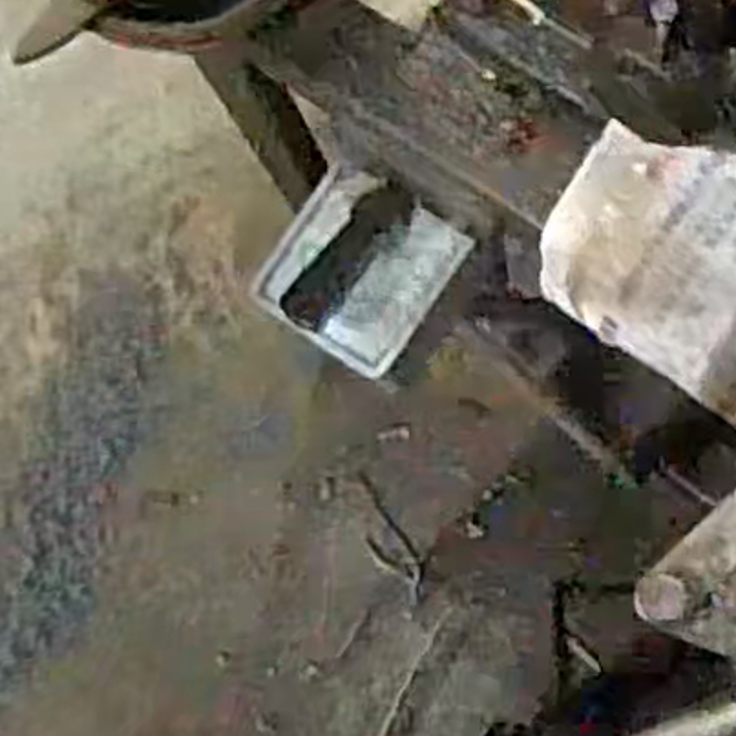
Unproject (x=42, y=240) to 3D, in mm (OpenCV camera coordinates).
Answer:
(-360, -143, 1439)

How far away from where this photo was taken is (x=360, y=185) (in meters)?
0.658

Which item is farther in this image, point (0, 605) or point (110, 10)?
point (0, 605)

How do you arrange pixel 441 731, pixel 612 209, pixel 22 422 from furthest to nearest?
pixel 22 422 → pixel 441 731 → pixel 612 209

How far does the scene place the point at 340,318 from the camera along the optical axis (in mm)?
659

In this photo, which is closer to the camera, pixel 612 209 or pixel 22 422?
pixel 612 209

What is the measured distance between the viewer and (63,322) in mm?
1424

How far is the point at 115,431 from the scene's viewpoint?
1.398m

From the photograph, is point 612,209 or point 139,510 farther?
point 139,510

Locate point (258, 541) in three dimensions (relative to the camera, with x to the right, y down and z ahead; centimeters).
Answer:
(-11.5, 18.5, 135.0)

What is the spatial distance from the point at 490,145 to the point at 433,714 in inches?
31.45

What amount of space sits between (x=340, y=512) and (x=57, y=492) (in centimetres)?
30.6

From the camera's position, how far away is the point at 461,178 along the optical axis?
0.637 meters

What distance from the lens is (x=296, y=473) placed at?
4.419ft

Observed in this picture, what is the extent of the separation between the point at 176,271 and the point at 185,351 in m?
0.091

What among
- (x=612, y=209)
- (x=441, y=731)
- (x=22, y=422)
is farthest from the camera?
(x=22, y=422)

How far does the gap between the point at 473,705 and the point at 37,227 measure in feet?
2.335

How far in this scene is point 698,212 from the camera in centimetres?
56.6

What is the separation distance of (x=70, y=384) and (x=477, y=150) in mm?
878

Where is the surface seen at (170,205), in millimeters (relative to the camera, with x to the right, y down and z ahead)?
(-218, -182, 1420)

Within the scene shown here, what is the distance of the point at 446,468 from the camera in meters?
1.300

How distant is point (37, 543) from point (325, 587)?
0.309m

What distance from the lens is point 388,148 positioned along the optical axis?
64.9 cm
